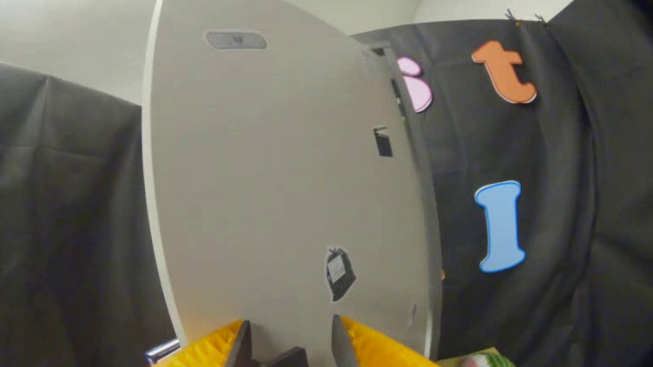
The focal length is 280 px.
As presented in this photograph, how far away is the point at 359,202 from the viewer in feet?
0.79

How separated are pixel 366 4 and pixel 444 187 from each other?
154.9 cm

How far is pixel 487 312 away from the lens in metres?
0.61

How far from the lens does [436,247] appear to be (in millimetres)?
336

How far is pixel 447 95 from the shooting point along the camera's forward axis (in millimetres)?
686

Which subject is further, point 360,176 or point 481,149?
point 481,149

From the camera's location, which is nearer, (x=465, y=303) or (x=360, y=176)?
(x=360, y=176)

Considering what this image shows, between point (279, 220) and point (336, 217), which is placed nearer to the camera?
point (279, 220)

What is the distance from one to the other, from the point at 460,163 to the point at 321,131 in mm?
570

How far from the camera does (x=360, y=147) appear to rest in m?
0.26

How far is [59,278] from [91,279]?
116 millimetres

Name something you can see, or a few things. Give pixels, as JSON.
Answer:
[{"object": "black cloth", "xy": [7, 232]}, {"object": "cabinet door", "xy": [267, 172]}]

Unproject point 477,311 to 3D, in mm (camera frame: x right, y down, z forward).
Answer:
(426, 383, 624)

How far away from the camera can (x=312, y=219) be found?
0.19 m

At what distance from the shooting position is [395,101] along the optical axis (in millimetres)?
367

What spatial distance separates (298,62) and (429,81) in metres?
0.61

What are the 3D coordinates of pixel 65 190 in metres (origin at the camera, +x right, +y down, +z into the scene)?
(-0.750, -0.001, 0.569)

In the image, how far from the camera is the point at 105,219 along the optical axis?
0.70m
